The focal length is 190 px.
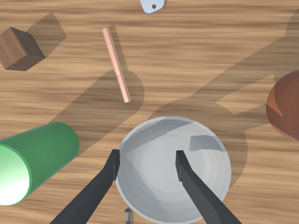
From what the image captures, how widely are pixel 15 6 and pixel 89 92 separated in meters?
0.111

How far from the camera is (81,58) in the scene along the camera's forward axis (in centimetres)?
18.7

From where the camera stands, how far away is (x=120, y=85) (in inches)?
7.11

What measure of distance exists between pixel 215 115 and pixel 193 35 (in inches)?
3.09

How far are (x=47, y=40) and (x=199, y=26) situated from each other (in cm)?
14.9

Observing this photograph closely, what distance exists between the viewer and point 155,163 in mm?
192

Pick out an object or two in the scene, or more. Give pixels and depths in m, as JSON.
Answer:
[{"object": "bolt", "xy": [127, 213], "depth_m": 0.201}, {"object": "cube", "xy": [18, 50], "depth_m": 0.164}, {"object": "bowl", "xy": [157, 170], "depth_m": 0.193}, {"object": "cylinder", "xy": [34, 159], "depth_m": 0.135}]

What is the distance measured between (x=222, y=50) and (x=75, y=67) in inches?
5.69

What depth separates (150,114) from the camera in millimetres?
189

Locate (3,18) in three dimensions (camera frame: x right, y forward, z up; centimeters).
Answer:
(-14.7, 18.8, 9.4)

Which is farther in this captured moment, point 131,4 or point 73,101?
point 73,101

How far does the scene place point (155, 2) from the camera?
6.65 inches

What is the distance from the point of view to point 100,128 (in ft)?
0.643

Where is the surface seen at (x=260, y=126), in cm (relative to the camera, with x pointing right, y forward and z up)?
(10.7, 18.0, -1.4)

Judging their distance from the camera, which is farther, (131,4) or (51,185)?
(51,185)

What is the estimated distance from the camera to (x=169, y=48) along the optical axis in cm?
17.7

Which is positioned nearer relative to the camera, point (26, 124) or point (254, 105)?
point (254, 105)

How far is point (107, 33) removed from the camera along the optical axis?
174mm
